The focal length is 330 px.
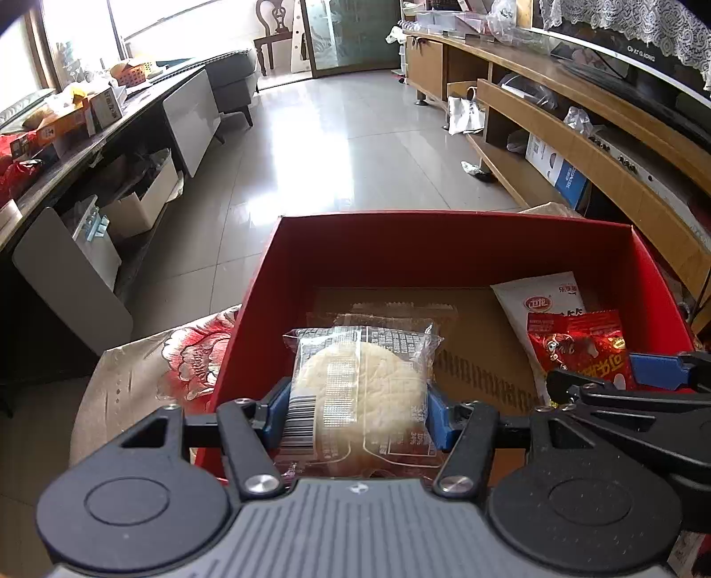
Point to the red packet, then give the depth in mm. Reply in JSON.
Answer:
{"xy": [582, 351], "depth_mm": 158}

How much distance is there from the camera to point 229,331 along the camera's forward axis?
25.0 cm

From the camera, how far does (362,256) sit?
0.238 meters

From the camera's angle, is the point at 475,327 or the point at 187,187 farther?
the point at 187,187

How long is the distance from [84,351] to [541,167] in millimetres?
944

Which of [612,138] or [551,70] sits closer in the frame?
[612,138]

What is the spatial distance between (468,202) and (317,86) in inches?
62.75

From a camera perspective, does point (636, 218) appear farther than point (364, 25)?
No

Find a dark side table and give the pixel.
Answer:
[88, 146]

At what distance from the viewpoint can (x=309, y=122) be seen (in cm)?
127.6

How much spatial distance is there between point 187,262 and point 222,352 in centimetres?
60.7

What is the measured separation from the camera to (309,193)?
870mm

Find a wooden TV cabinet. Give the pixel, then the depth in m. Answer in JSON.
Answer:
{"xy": [578, 146], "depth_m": 0.390}

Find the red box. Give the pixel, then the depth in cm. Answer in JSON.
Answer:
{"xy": [444, 239], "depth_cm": 22.1}

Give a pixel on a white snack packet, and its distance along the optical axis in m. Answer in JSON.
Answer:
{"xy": [541, 303], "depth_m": 0.208}

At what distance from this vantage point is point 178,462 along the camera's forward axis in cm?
6.1

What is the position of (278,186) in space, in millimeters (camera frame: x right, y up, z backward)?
(-242, 366, -916)

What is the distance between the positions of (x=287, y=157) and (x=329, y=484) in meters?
1.162

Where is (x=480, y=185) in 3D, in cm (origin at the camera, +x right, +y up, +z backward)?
(33.4, 34.2, -82.7)

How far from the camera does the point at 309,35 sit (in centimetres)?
170.9

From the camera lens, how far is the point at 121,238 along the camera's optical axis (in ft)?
1.987

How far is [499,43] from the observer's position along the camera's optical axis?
69.7 centimetres

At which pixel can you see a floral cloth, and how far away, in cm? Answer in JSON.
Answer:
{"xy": [190, 355], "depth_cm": 23.7}
